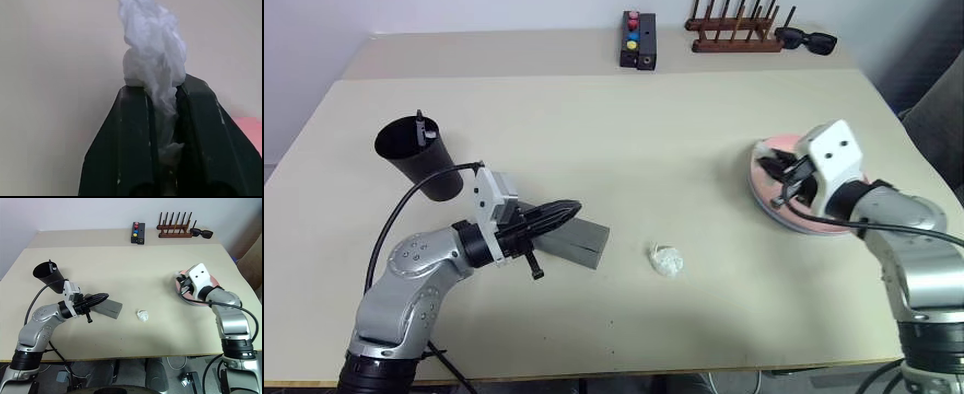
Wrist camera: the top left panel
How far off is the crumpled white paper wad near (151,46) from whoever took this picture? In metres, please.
About 0.08 metres from the camera.
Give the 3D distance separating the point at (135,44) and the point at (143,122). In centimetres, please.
My estimate is 2 centimetres.
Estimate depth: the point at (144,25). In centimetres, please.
Close to 8 centimetres.
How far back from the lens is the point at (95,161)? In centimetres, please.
Maybe 7 centimetres.
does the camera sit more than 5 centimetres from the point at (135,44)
yes
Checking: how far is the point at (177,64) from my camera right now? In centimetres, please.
Around 8 centimetres.
